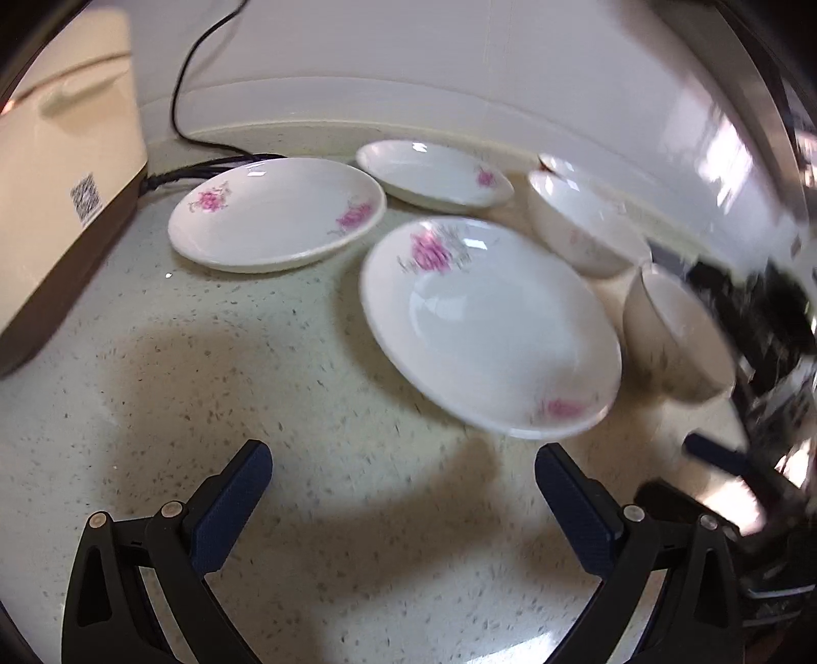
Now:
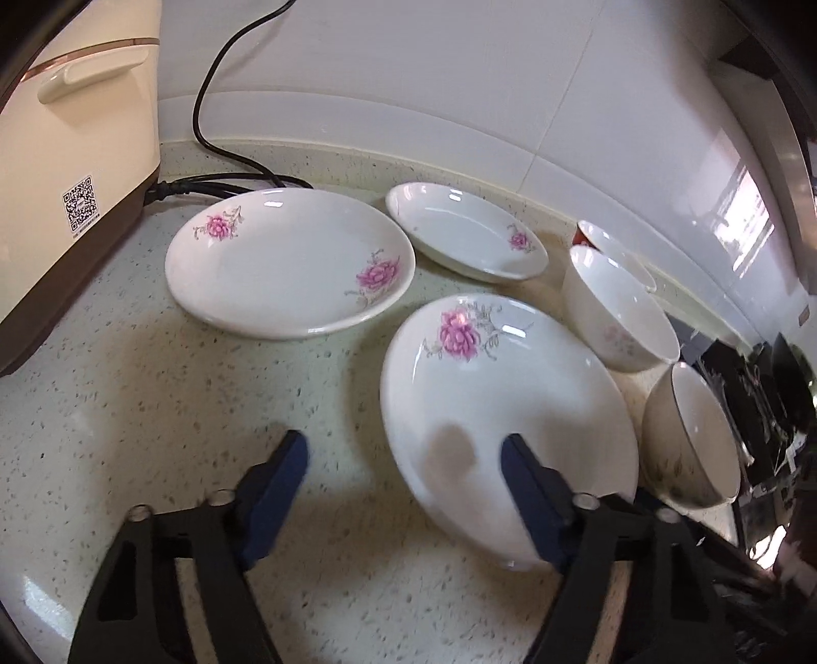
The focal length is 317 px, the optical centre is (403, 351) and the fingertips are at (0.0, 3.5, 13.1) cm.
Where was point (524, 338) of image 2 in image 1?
[492, 252]
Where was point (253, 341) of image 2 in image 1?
[250, 278]
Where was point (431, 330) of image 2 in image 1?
[403, 249]
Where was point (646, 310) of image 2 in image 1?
[613, 224]
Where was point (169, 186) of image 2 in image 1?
[159, 178]
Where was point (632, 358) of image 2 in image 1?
[600, 262]
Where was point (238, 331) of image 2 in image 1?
[237, 269]
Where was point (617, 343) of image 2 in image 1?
[581, 245]
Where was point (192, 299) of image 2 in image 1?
[196, 253]
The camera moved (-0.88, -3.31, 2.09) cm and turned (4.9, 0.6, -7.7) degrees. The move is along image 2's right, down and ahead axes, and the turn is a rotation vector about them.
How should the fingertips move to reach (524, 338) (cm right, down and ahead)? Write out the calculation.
Same point in image 1: (492, 252)
Lens distortion: too large to triangulate
Depth by eye ~ 18.5 cm
Right of the camera ~ 7.4 cm
Down from the camera ~ -0.8 cm
Offset = (right, down, depth) - fingertips = (7.4, -0.8, 18.5) - (0.0, 3.5, 13.1) = (7.4, -4.3, 5.4) cm
Between the fingers? no
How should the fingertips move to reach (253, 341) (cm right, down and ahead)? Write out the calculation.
Same point in image 1: (250, 278)
Lens distortion: too large to triangulate
Depth by eye ~ 14.8 cm
Right of the camera ~ -7.6 cm
Down from the camera ~ -0.5 cm
Offset = (right, down, depth) - fingertips = (-7.6, -0.5, 14.8) - (0.0, 3.5, 13.1) = (-7.6, -4.0, 1.7) cm
Between the fingers? no
